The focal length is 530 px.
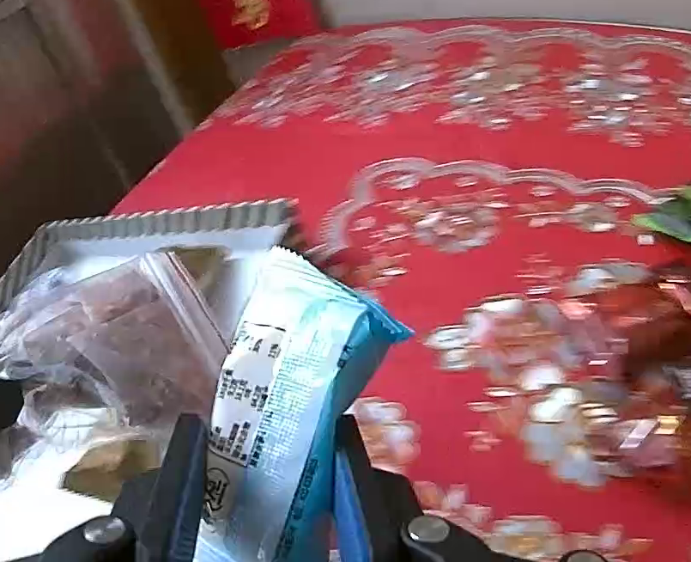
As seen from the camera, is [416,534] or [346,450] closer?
[416,534]

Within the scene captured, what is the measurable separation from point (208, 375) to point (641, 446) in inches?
6.56

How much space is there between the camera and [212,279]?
0.313 m

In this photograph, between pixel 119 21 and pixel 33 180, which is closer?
pixel 33 180

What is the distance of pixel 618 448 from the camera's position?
0.184m

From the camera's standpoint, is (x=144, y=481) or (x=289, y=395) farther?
(x=289, y=395)

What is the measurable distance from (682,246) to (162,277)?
0.896 feet

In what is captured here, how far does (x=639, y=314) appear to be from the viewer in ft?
0.710

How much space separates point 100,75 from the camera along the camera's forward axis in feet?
2.021

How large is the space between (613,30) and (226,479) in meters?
0.571

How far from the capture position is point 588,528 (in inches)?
6.94

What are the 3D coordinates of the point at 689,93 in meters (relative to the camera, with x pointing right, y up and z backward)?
(0.301, 0.157, -0.362)

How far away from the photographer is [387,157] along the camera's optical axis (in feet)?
1.258

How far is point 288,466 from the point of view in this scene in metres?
0.109

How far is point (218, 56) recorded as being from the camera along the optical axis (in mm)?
740

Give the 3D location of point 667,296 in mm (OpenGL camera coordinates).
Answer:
(155, -7, -219)

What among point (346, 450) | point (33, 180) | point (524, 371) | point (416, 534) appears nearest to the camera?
point (416, 534)

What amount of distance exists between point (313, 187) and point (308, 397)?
28.4 centimetres

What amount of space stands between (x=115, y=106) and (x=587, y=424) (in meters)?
0.680

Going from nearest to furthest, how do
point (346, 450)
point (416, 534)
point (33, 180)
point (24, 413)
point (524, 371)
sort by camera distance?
1. point (416, 534)
2. point (346, 450)
3. point (24, 413)
4. point (524, 371)
5. point (33, 180)

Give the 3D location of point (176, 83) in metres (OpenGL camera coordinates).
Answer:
(-0.237, 0.288, -0.699)

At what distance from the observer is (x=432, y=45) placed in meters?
0.520

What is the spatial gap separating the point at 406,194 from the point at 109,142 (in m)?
0.491
